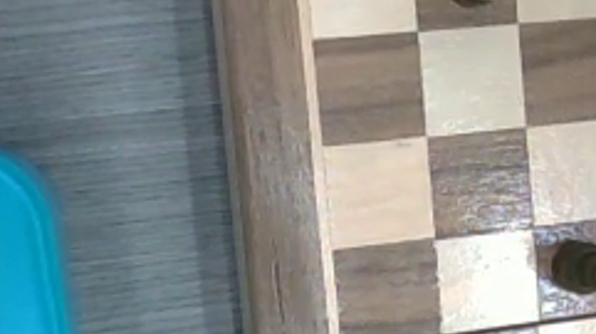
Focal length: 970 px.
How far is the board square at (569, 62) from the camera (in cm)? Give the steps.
Actual span ≈ 2.9 cm
Endpoints: (566, 20), (574, 119)
Span in the image = √((574 − 566)² + (119 − 20)²) = 99 px
Distance = focal length × actual span / span in the image = 970 × 2.9 / 99 = 28.4 cm
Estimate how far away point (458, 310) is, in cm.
28.5
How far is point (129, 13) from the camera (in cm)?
28.3
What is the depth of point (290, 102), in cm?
26.9
